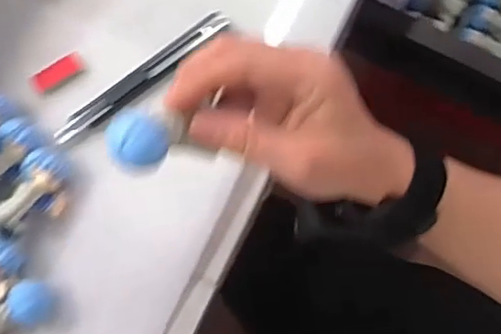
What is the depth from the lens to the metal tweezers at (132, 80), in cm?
38.9
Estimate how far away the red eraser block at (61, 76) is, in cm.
39.5
